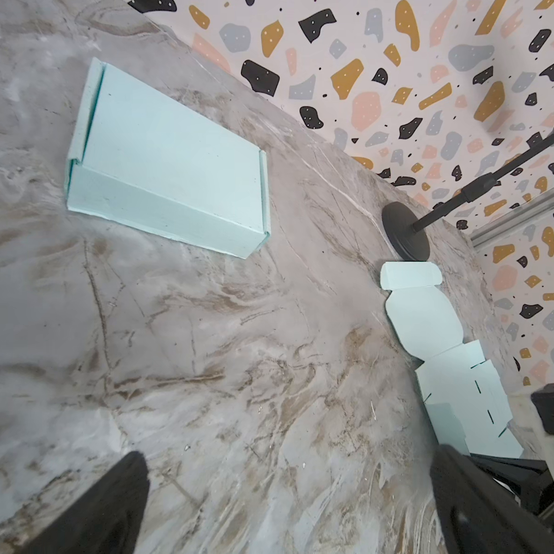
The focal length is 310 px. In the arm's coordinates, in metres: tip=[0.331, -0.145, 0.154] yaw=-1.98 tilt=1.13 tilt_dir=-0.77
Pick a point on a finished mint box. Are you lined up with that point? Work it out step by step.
Finished mint box: at (166, 174)
Spot straight below the gripper: (146, 484)
Gap right in the picture ≈ -0.040 m, ignoring height (the point only appears right of the landing spot because of the viewpoint)
Gap up in the picture ≈ 0.190 m
Picture right, in the arm's axes = (cos(yaw), sin(yaw)) = (cos(-1.98), sin(-1.98)) = (-0.398, -0.917)
Picture up, in the arm's axes = (-sin(yaw), cos(yaw)) = (0.917, -0.398)
Move = gap right * picture right + gap up * picture up = -0.040 * (-0.398, -0.917) + 0.190 * (0.917, -0.398) = (0.190, -0.039) m
Target = tip + move = (0.331, -0.145) + (0.190, -0.039) = (0.521, -0.184) m
Length of the move = sqrt(0.190^2 + (-0.039)^2) = 0.194 m
Lined up (within 0.02 m)? 0.194 >= 0.02, so no
